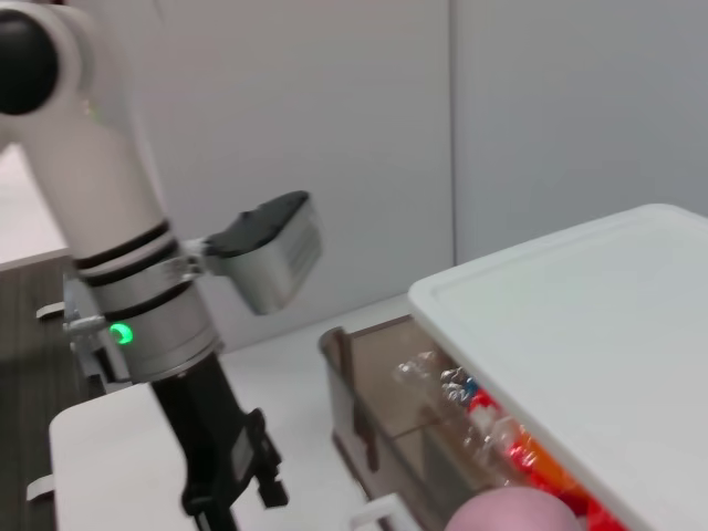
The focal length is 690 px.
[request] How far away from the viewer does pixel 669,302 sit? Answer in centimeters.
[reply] Pixel 669,302 sits about 40.4 cm away.
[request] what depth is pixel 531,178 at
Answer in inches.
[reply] I'd estimate 34.1 in.
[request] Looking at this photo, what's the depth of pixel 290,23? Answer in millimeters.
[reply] 773 mm from the camera.
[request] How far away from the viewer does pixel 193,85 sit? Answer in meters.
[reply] Roughly 0.757 m from the viewpoint.
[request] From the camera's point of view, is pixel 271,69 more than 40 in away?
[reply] Nope
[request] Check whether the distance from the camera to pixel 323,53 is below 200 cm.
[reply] Yep
